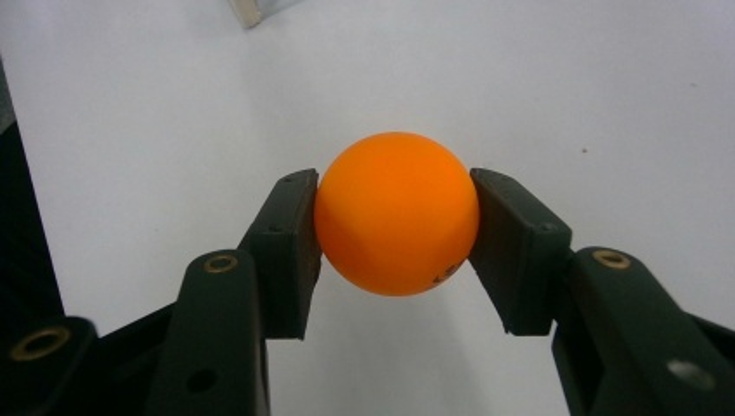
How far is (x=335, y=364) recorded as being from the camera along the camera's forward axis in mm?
188

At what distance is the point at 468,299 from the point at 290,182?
11.8 cm

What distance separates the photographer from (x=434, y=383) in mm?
179

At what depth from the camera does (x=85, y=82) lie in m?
0.234

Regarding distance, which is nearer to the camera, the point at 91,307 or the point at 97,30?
the point at 91,307

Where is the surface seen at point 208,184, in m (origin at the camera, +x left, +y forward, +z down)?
(0.089, 0.211, -0.013)

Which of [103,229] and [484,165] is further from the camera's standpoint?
[103,229]

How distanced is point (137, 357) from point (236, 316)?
0.022m

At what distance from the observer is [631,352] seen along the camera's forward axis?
0.051 m

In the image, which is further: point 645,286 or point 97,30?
point 97,30

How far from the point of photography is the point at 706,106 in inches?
6.99

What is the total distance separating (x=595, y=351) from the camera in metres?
0.064

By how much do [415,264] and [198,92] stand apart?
190 mm

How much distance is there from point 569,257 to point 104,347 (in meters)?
0.086

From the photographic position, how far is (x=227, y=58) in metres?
0.220

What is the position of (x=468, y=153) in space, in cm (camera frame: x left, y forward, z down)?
(-5.2, 19.2, -2.8)

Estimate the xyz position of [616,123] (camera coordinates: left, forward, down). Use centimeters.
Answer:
(-12.2, 18.3, -4.1)

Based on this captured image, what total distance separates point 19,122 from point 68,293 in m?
0.116

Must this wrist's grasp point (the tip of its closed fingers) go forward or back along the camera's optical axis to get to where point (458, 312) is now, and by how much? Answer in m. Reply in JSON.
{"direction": "forward", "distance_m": 0.070}

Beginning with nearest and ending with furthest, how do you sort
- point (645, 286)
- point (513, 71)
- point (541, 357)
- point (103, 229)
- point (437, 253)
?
1. point (645, 286)
2. point (437, 253)
3. point (541, 357)
4. point (513, 71)
5. point (103, 229)

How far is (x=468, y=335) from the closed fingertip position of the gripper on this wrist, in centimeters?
9.6

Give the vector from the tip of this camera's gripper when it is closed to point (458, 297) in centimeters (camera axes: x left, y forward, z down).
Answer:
(-3.6, 7.1, 3.7)

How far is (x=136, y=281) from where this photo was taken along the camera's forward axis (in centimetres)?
21.0

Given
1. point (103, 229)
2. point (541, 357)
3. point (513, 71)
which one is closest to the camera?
point (541, 357)

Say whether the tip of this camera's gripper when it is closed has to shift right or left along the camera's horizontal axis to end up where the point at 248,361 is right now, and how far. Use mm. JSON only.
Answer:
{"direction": "left", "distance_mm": 25}

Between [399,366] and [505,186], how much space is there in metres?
0.122

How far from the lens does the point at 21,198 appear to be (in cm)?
34.6
